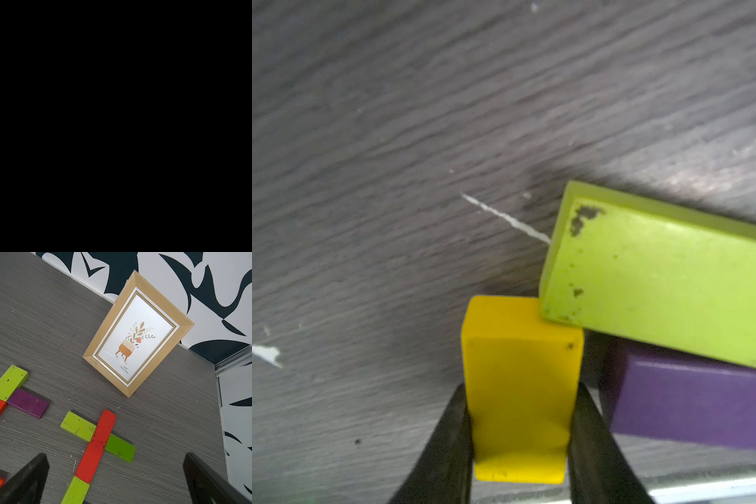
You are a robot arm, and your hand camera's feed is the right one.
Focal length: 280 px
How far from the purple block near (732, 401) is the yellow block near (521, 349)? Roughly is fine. 2 in
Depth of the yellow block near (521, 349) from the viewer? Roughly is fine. 3 in
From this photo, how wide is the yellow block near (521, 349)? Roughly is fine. 1 in
